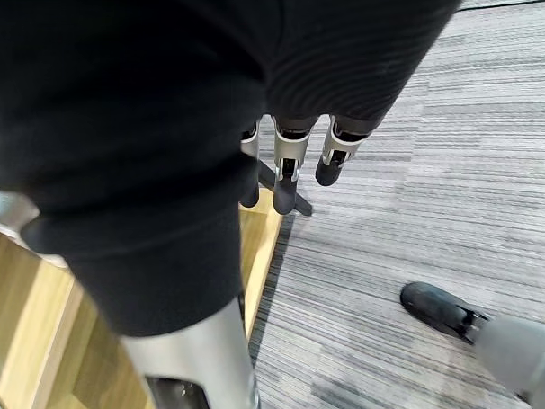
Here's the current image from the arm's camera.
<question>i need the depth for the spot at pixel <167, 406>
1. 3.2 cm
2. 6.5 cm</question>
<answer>2</answer>
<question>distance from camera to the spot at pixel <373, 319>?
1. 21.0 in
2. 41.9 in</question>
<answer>1</answer>
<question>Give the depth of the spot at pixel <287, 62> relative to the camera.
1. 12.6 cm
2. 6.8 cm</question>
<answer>2</answer>
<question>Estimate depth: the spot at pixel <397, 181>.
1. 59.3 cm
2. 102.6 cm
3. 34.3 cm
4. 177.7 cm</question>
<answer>1</answer>
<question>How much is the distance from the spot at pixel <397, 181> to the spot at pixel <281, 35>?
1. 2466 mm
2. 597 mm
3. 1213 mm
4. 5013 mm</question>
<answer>2</answer>
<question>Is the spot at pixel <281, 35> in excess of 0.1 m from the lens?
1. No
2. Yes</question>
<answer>1</answer>
